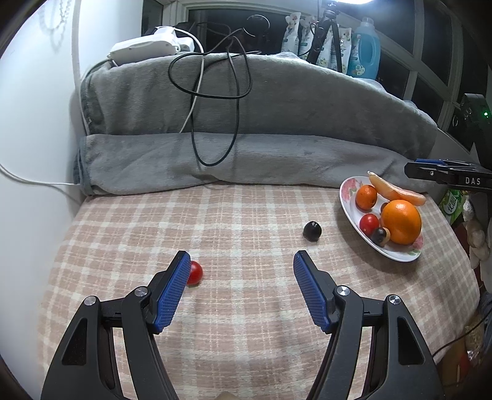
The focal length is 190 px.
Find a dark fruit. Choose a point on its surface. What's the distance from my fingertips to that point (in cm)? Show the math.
Where the fingertips would meet: at (242, 253), depth ≈ 13.1 cm
Dark fruit: at (312, 231), depth ≈ 22.8 cm
Forward = object depth - fingertip depth = 22.8 - 13.1 = 9.7 cm
Right of the fingertips ≈ 9.0 cm
Down from the fingertips ≈ 0.0 cm
Straight-line distance = √(forward² + right² + down²) = √(9.7² + 9.0² + 0.0²) = 13.2 cm
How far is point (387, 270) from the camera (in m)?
0.20
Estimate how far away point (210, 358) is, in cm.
12.9
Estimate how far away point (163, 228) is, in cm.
23.2
